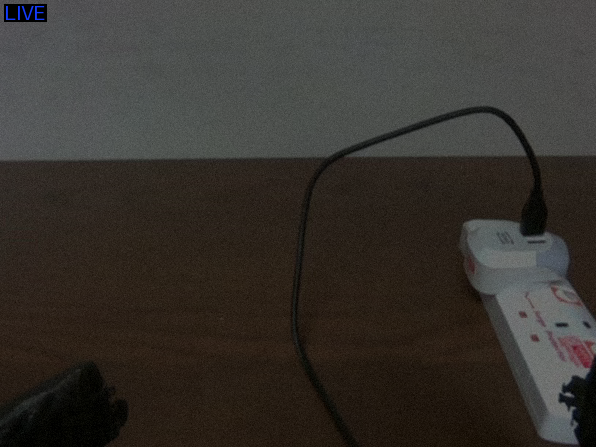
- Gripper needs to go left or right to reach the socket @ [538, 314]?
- right
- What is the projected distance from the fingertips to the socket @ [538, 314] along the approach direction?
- 19.4 centimeters
